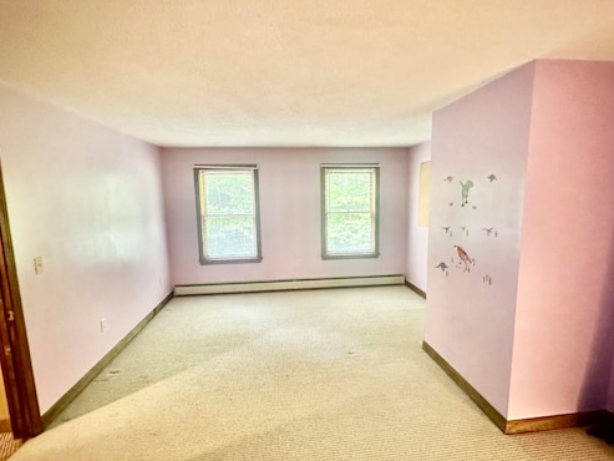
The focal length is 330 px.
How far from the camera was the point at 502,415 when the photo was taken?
200cm

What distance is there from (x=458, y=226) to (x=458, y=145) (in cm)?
61

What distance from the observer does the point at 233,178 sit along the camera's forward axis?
4944 mm

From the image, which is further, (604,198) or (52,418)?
(52,418)

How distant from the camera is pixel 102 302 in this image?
296 cm

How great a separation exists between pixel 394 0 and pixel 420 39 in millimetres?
357

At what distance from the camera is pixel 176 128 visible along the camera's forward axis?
11.1ft

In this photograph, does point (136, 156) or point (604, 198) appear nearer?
point (604, 198)

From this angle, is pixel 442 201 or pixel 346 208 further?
pixel 346 208

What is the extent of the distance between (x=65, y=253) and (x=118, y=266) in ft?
2.74

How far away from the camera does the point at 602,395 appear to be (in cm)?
202

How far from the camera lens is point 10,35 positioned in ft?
4.62

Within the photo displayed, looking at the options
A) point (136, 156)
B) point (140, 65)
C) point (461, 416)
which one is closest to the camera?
point (140, 65)

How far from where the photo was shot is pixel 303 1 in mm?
1174

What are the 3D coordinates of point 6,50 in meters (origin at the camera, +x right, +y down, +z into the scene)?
(-1.37, -0.82, 1.55)

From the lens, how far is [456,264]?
99.6 inches

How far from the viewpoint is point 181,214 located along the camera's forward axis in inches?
192

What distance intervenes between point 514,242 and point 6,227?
300cm

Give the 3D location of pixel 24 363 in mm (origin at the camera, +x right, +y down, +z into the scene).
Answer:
(-1743, 825, 2020)

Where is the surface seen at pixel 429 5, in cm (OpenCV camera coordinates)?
(44, -80, 119)

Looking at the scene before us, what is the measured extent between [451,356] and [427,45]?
7.45ft

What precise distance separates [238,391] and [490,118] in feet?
8.70

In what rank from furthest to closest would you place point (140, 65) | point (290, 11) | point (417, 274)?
point (417, 274)
point (140, 65)
point (290, 11)
